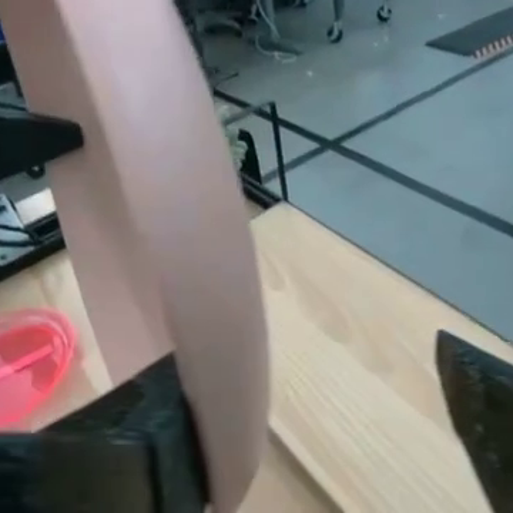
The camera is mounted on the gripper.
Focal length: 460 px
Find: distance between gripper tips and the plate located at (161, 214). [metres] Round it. 0.05 metres from the fingertips.
